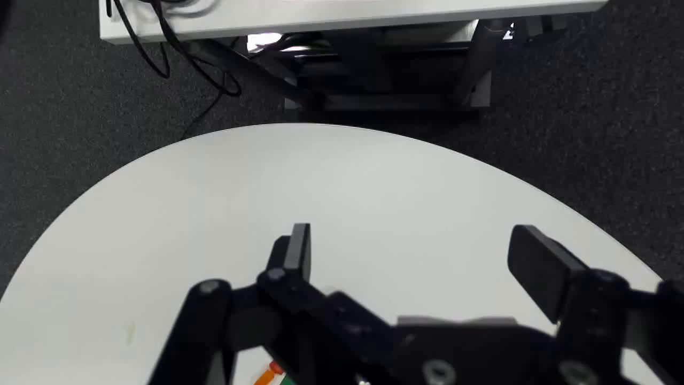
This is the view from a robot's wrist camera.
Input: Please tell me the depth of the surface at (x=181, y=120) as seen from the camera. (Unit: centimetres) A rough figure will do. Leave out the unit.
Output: 131
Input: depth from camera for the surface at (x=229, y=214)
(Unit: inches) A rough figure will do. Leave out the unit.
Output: 20
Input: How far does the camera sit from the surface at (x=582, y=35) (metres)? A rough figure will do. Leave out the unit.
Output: 0.99
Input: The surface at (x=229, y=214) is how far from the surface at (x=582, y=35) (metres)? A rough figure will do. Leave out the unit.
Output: 1.05
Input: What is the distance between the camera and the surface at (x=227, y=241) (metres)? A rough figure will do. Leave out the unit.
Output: 0.51
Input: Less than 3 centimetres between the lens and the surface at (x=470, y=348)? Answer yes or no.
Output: No
